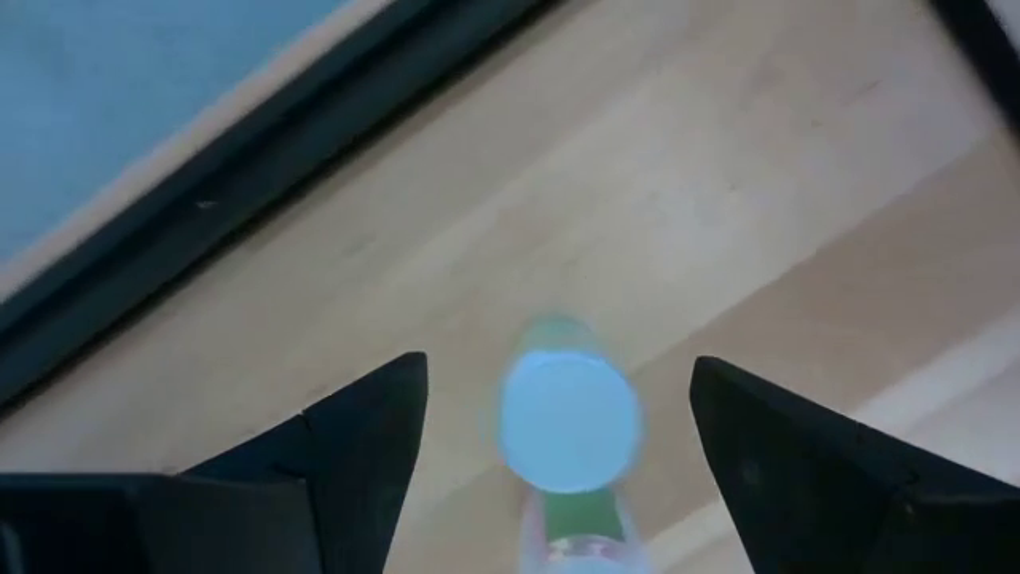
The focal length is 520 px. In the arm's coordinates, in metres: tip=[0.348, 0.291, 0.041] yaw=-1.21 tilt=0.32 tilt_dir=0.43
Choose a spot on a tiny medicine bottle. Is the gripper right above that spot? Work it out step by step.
Tiny medicine bottle: at (569, 429)
Where the gripper would land: (562, 381)
Offset right in the picture: about 0.000 m
Offset up in the picture: about -0.005 m
Picture right, in the arm's axes = (cos(yaw), sin(yaw)) = (cos(-1.21), sin(-1.21)) = (0.353, -0.936)
Picture up, in the arm's axes = (-sin(yaw), cos(yaw)) = (0.936, 0.353)
Move = offset right * picture right + offset up * picture up = 0.000 * (0.353, -0.936) + (-0.005) * (0.936, 0.353) = (-0.005, -0.002) m
Target = tip + move = (0.348, 0.291) + (-0.005, -0.002) = (0.343, 0.289) m
Distance to move = sqrt((-0.005)^2 + (-0.002)^2) = 0.005 m
Lined up (within 0.02 m)? 0.005 < 0.02, so yes
